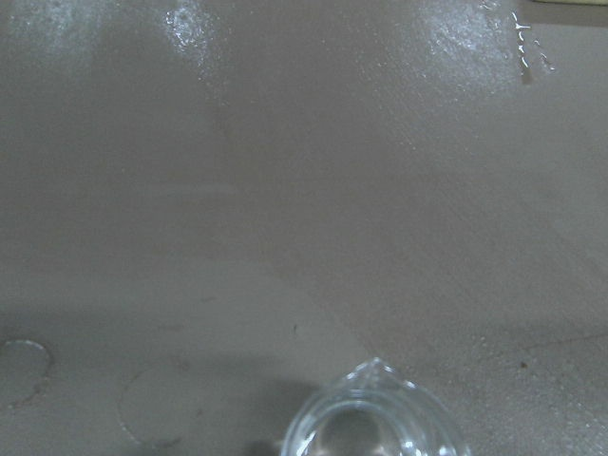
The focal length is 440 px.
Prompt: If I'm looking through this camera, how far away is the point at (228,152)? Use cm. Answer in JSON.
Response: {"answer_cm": 22.2}

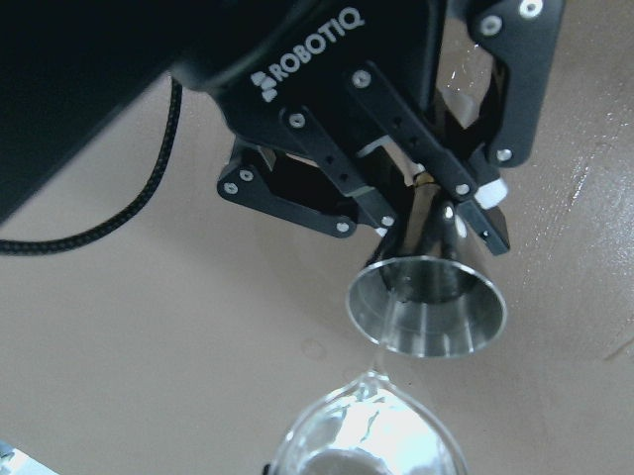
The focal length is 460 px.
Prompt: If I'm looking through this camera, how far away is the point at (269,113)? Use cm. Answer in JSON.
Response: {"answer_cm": 14.9}

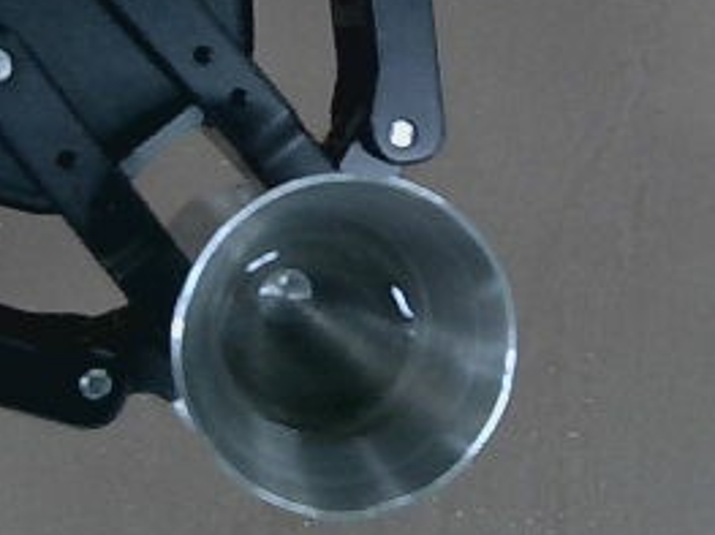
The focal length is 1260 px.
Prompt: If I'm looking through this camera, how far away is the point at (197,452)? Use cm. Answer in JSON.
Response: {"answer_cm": 39.9}

